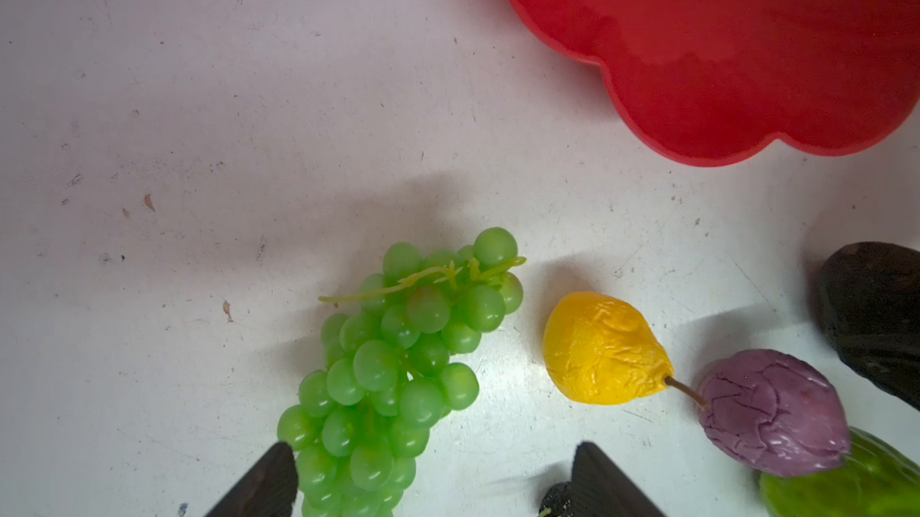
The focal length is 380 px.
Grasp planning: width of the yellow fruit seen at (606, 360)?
5.1 centimetres

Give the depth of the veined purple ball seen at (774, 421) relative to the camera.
18.4 centimetres

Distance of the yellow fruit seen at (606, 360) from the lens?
17.1 centimetres

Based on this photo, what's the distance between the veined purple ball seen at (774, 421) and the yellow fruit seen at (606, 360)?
9.5 centimetres

